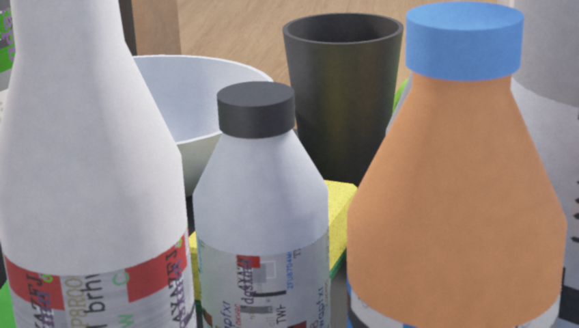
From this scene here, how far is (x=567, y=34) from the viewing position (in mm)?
260

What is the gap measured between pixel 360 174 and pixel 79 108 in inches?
13.06

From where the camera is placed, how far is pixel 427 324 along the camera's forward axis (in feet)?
0.758

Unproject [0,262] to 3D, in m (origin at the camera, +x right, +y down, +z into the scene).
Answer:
(-0.152, 0.052, 0.460)

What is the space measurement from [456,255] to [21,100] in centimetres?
13.1

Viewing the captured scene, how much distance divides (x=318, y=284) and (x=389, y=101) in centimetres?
22.6

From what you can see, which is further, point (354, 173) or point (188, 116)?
point (188, 116)

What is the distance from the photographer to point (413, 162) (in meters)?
0.228

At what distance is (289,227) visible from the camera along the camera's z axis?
0.332 metres

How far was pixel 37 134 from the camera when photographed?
0.826ft

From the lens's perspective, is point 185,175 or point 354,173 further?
point 354,173

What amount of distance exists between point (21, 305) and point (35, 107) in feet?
0.217

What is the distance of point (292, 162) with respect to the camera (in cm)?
33.5

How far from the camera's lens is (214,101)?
65.1cm

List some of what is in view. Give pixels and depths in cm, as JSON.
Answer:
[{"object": "cup", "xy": [343, 87], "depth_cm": 53.2}, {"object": "bottle", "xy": [457, 189], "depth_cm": 22.3}]

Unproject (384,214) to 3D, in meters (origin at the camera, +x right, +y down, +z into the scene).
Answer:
(0.025, 0.013, 0.233)

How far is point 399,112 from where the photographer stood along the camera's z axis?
23.9 centimetres

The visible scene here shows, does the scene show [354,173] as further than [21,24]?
Yes
